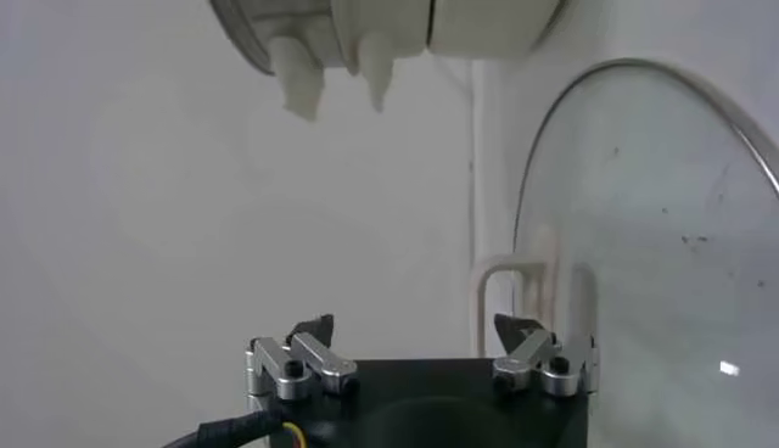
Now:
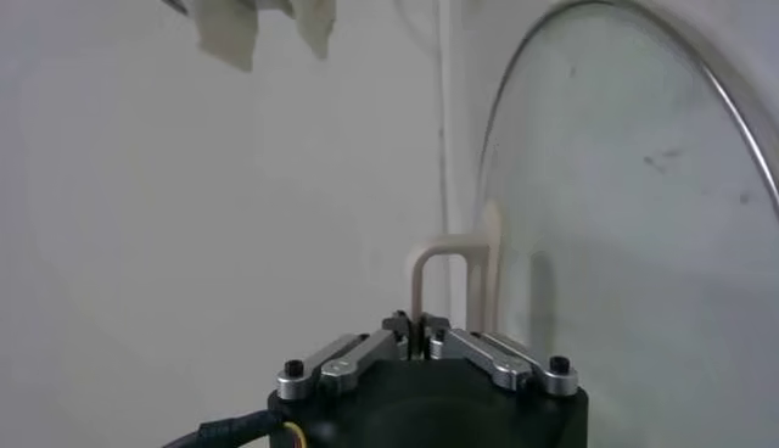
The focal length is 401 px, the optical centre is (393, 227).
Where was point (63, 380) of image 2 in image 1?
[107, 387]
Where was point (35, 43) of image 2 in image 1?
[105, 77]
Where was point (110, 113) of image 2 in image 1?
[165, 140]
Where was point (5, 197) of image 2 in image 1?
[67, 214]
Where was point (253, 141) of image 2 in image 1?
[296, 169]
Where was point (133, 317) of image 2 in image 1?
[175, 329]
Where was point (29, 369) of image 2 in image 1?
[77, 375]
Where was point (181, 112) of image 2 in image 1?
[231, 141]
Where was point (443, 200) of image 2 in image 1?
[471, 228]
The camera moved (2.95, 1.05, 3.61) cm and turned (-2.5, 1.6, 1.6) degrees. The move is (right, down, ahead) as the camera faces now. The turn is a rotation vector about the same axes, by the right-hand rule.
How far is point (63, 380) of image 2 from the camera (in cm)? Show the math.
In image 1: (107, 387)
Lens distortion: small
Corrected for the turn = (107, 387) rotated by (2.5, -1.6, -1.6) degrees = (99, 378)
Parallax in x = 99 - 63 = 36 px
Pixels from centre = 99 - 393 = -294 px
Depth = (focal length * move right - pixels from centre * move ahead) / parallax = (401 * 2.95 - (-294) * 3.61) / 36 = (1182.95 - (-1061.34)) / 36 = 2244.29 / 36 = 62.3 cm
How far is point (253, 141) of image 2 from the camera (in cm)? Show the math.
In image 1: (296, 169)
Lens distortion: small
Corrected for the turn = (296, 169) rotated by (2.5, -1.6, -1.6) degrees = (281, 153)
Parallax in x = 281 - 253 = 28 px
Pixels from centre = 281 - 393 = -112 px
Depth = (focal length * move right - pixels from centre * move ahead) / parallax = (401 * 2.95 - (-112) * 3.61) / 28 = (1182.95 - (-404.32)) / 28 = 1587.27 / 28 = 56.7 cm
